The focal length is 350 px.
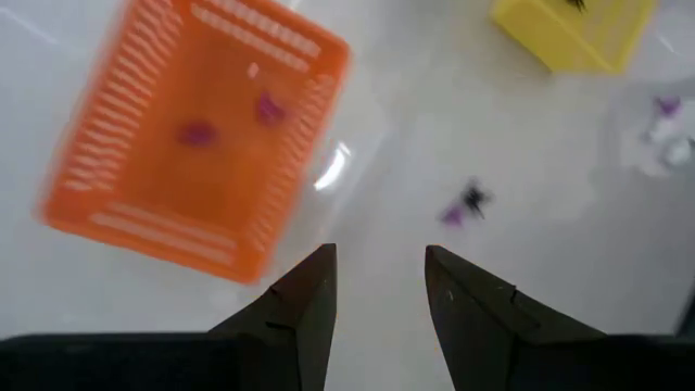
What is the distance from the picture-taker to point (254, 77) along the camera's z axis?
0.24 metres

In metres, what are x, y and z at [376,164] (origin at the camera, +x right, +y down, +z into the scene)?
(0.020, -0.028, 0.280)

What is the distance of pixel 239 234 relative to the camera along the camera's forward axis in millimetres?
247

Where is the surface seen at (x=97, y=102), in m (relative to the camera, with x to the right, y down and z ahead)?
(-0.126, -0.048, 0.173)

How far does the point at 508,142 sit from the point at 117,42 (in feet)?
0.97

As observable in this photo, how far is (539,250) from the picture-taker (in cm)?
33.9

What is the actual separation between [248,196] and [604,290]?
37.8 centimetres

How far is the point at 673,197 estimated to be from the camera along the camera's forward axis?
1.285 feet

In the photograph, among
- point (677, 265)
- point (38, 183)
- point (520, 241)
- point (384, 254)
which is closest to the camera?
point (38, 183)

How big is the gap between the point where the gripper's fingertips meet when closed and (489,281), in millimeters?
37

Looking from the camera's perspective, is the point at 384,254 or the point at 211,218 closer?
the point at 211,218

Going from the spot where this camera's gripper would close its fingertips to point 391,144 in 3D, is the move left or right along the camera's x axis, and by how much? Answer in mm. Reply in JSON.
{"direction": "right", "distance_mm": 23}

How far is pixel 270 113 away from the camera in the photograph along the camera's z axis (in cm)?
24.9

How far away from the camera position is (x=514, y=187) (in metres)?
0.32

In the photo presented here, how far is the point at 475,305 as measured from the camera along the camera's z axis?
0.239 feet

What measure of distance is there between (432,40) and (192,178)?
21.4cm

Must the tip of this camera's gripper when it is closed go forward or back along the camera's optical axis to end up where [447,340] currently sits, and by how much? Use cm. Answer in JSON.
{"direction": "back", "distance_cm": 2.2}

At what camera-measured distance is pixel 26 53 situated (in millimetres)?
207

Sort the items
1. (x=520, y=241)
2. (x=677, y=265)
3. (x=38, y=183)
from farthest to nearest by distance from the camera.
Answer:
1. (x=677, y=265)
2. (x=520, y=241)
3. (x=38, y=183)

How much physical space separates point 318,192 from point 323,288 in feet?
0.63

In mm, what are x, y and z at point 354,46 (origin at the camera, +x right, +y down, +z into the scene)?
(3, -117, 267)

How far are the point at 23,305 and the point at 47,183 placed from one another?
0.256ft

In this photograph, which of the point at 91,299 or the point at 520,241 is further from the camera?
the point at 520,241

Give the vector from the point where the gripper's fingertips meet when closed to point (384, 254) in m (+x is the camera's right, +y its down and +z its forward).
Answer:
(0.018, 0.026, 0.180)

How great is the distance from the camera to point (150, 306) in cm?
23.9

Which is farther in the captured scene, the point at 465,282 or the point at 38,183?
the point at 38,183

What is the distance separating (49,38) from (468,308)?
0.27m
